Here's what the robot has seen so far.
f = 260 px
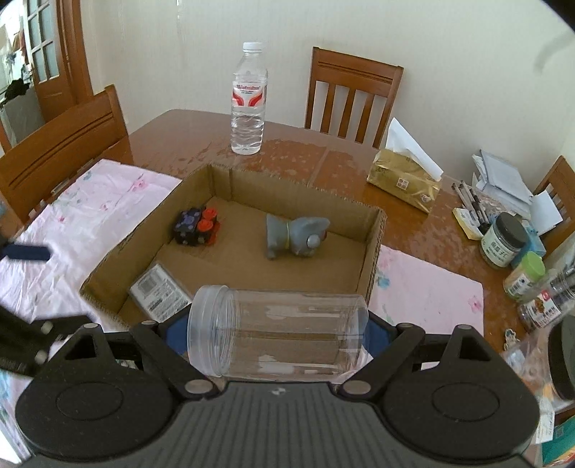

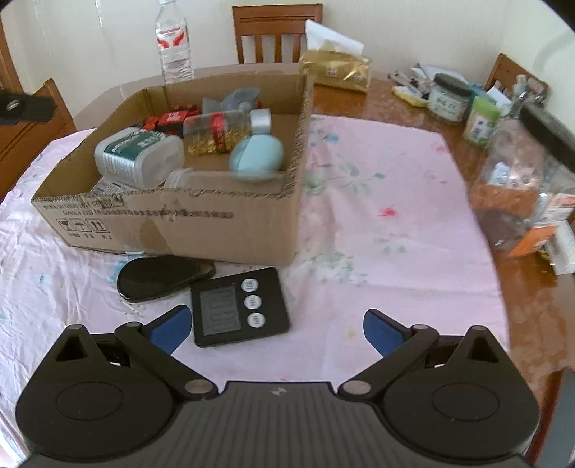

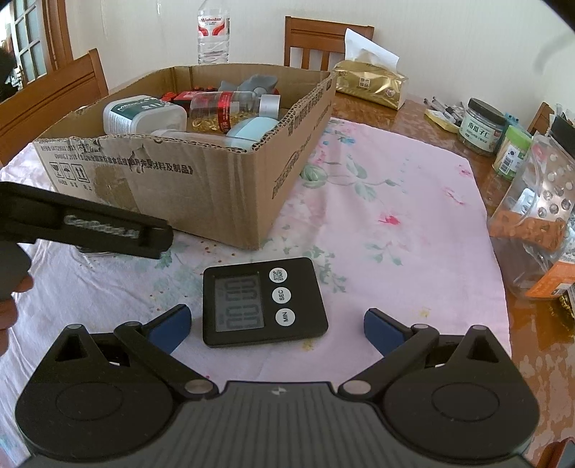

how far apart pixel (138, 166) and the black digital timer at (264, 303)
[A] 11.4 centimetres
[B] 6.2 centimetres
A
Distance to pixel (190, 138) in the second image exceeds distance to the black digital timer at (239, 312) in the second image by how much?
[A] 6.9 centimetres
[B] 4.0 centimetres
A
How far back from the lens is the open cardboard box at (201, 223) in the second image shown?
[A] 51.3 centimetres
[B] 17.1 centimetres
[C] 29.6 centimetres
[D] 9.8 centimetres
B
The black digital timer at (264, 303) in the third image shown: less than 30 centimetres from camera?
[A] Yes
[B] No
A
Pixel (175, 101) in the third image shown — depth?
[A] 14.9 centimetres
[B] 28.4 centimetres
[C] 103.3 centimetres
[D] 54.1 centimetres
B
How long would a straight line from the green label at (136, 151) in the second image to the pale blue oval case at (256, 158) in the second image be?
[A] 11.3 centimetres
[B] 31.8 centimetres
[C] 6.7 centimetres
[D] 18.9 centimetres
A
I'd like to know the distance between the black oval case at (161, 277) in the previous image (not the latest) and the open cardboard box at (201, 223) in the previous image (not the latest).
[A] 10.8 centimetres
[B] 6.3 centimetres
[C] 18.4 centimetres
B
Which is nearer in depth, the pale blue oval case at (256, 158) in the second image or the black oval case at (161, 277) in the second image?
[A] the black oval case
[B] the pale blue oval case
A
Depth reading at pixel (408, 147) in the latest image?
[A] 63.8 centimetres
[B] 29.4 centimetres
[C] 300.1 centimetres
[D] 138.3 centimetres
B
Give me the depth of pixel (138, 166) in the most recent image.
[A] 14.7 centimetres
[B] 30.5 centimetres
A
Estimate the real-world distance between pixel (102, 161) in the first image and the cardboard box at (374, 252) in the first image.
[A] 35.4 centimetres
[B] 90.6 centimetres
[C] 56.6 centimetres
C
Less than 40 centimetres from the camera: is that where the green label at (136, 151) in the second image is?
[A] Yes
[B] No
A
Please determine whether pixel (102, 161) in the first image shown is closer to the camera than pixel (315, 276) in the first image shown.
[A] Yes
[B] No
B
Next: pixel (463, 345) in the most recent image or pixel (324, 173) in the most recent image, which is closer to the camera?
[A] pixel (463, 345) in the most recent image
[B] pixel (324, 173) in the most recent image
A
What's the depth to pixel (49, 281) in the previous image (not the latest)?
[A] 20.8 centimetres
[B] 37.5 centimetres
A
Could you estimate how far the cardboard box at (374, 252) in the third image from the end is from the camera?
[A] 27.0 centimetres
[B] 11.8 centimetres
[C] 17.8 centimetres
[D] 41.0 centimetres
A
